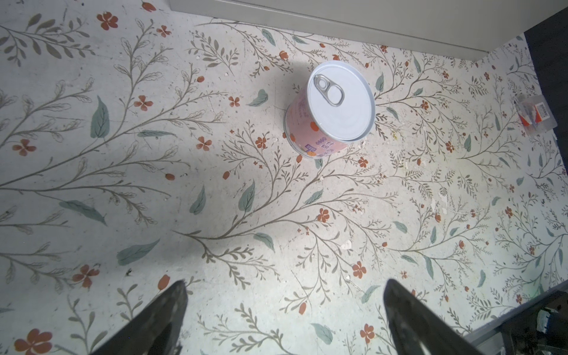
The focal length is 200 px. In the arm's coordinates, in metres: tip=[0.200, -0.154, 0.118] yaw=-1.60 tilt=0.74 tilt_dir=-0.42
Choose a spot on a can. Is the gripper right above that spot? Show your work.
Can: at (330, 112)
Where the gripper would land: (245, 257)
Offset right in the image: about 0.061 m
Offset up in the image: about 0.121 m
Image right, in the arm's axes = (cos(yaw), sin(yaw)) = (cos(-1.60), sin(-1.60)) = (-0.029, -1.000)
Image up, in the arm's axes = (-sin(yaw), cos(yaw)) = (1.000, -0.029)
Move = offset right * image right + offset up * image up = 0.061 * (-0.029, -1.000) + 0.121 * (1.000, -0.029) = (0.119, -0.065) m
Target = tip + move = (0.200, -0.154) + (0.119, -0.065) = (0.319, -0.219) m
Distance to move = sqrt(0.119^2 + (-0.065)^2) = 0.136 m
Lined up (within 0.02 m)? 0.136 >= 0.02, so no
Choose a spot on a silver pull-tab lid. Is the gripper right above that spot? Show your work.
Silver pull-tab lid: at (324, 84)
Where the gripper would land: (245, 257)
Offset right in the image: about 0.056 m
Offset up in the image: about 0.146 m
Image right, in the arm's axes = (cos(yaw), sin(yaw)) = (cos(-1.60), sin(-1.60)) = (-0.029, -1.000)
Image up, in the arm's axes = (-sin(yaw), cos(yaw)) = (1.000, -0.029)
Move = offset right * image right + offset up * image up = 0.056 * (-0.029, -1.000) + 0.146 * (1.000, -0.029) = (0.144, -0.060) m
Target = tip + move = (0.200, -0.154) + (0.144, -0.060) = (0.344, -0.214) m
Distance to move = sqrt(0.144^2 + (-0.060)^2) = 0.156 m
Lined up (within 0.02 m)? 0.156 >= 0.02, so no
